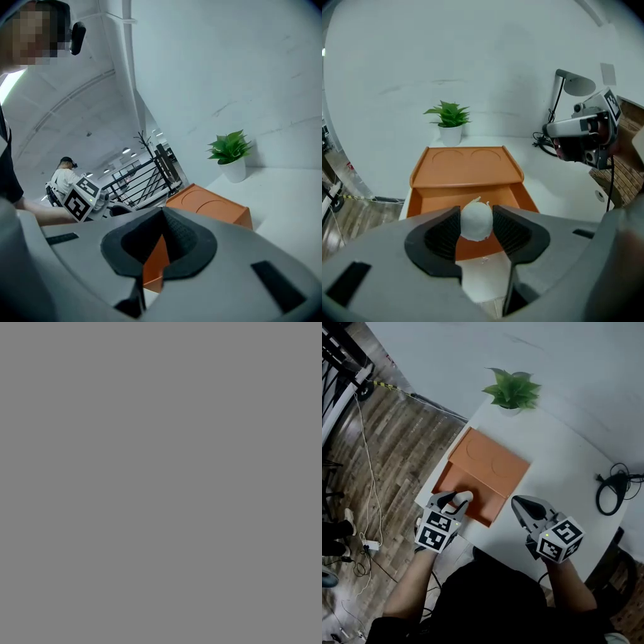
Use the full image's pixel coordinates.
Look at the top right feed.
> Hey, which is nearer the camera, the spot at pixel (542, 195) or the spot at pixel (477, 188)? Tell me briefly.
The spot at pixel (477, 188), it seems.
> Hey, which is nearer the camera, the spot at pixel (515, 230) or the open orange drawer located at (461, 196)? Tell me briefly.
The spot at pixel (515, 230), it seems.
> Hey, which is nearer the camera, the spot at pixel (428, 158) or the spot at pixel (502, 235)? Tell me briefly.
The spot at pixel (502, 235), it seems.
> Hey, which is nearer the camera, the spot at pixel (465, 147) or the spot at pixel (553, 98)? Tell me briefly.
The spot at pixel (465, 147), it seems.
